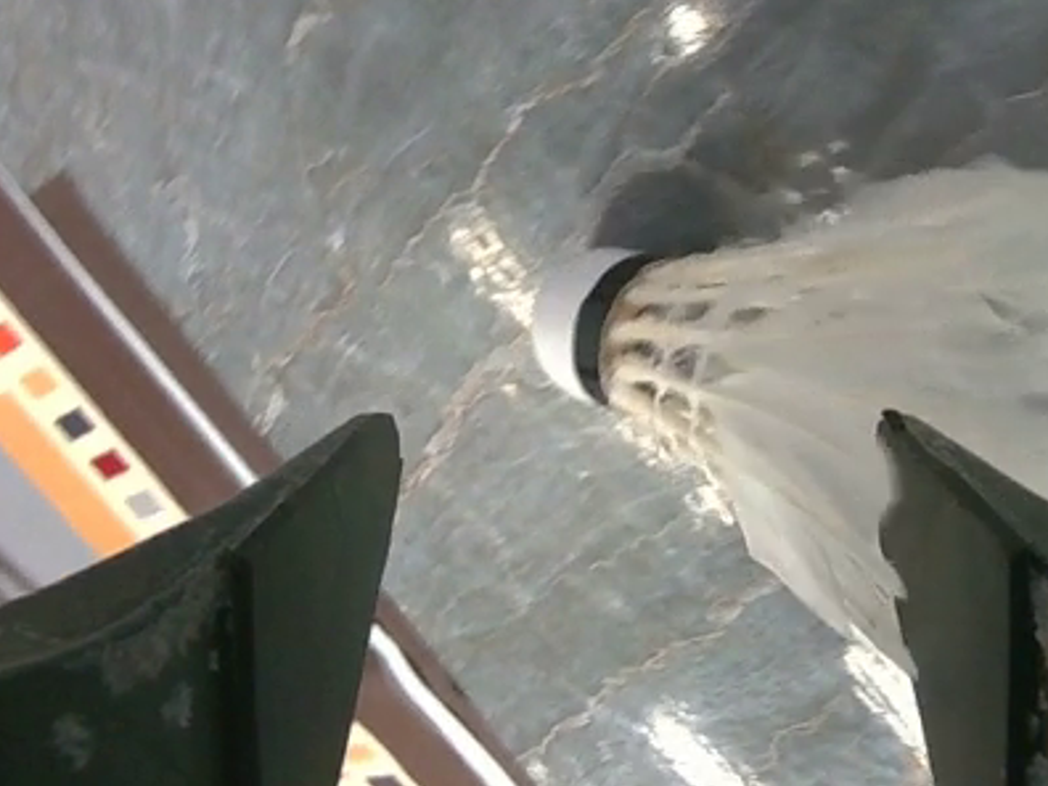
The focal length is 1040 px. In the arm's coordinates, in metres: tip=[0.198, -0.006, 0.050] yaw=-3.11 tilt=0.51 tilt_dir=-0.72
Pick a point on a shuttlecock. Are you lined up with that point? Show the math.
Shuttlecock: at (840, 355)
Spot straight below the gripper: (655, 405)
Error right in the picture ~ 0.025 m
Error up in the picture ~ 0.012 m
Picture right, in the arm's axes = (cos(yaw), sin(yaw)) = (cos(-3.11), sin(-3.11)) = (-1.000, -0.032)
Picture up, in the arm's axes = (-sin(yaw), cos(yaw)) = (0.032, -1.000)
Move = error right * picture right + error up * picture up = 0.025 * (-1.000, -0.032) + 0.012 * (0.032, -1.000) = (-0.025, -0.013) m
Target = tip + move = (0.198, -0.006) + (-0.025, -0.013) = (0.173, -0.019) m
Distance to move = sqrt((-0.025)**2 + (-0.013)**2) = 0.028 m
Lined up (within 0.02 m)? 0.028 >= 0.02, so no
